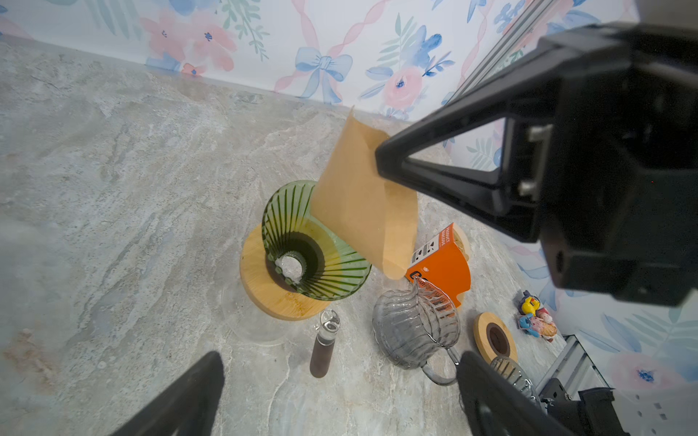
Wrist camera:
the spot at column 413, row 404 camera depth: 35.3 centimetres
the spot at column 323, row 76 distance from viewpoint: 59.8 centimetres
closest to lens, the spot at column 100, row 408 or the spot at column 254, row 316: the spot at column 100, row 408
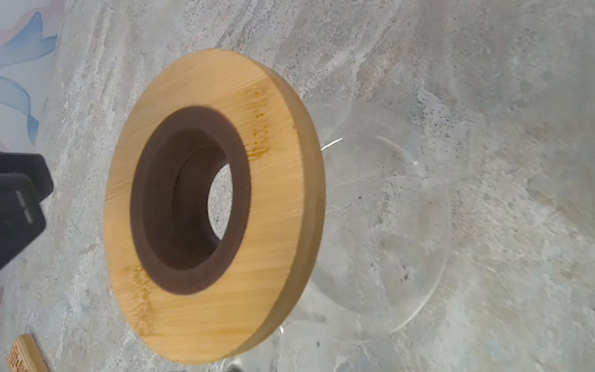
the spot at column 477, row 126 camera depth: 21.4 centimetres
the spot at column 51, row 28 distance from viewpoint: 53.4 centimetres
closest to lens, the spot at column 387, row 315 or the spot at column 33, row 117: the spot at column 387, row 315
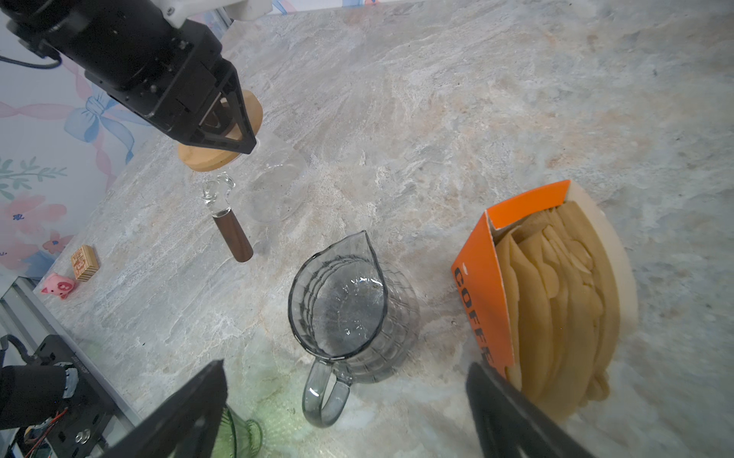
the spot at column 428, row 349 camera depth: 24.1 centimetres
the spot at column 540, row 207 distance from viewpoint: 15.8 centimetres
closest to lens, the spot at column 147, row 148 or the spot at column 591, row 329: the spot at column 591, row 329
